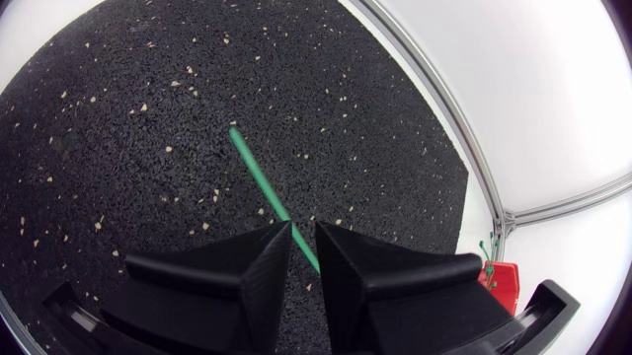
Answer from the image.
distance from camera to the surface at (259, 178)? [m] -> Around 0.166 m.
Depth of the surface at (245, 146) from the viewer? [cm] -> Around 16.7 cm.
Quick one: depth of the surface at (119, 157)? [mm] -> Around 115 mm.
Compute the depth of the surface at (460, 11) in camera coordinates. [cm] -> Around 28.7 cm.
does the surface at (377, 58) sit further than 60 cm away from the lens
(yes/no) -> No.
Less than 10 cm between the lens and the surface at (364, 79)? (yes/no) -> No.
